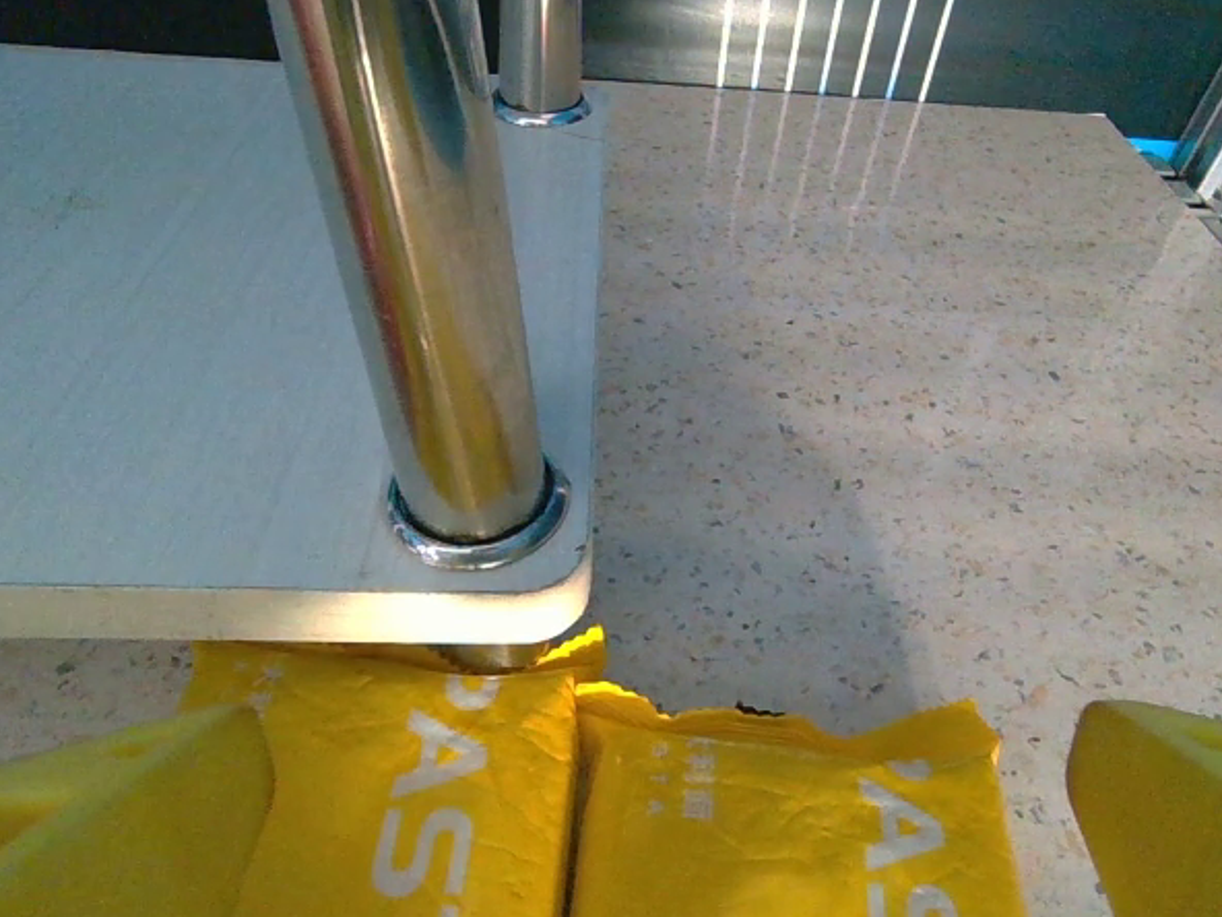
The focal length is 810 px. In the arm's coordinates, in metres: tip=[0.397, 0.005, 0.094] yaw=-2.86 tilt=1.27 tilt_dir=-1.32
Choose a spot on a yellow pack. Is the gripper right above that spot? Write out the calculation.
Yellow pack: pixel (727, 820)
Spot straight below the gripper: (638, 903)
Gap right in the picture ≈ 0.016 m
Gap up in the picture ≈ 0.013 m
Picture right, in the arm's axes = (cos(yaw), sin(yaw)) = (cos(-2.86), sin(-2.86)) = (-0.961, -0.278)
Picture up, in the arm's axes = (-sin(yaw), cos(yaw)) = (0.278, -0.961)
Move = gap right × picture right + gap up × picture up = 0.016 × (-0.961, -0.278) + 0.013 × (0.278, -0.961) = (-0.012, -0.017) m
Goal = tip + move = (0.397, 0.005) + (-0.012, -0.017) = (0.385, -0.012) m
Length of the move = √((-0.012)² + (-0.017)²) = 0.021 m
Lined up (within 0.02 m)? 0.021 ≥ 0.02, so no
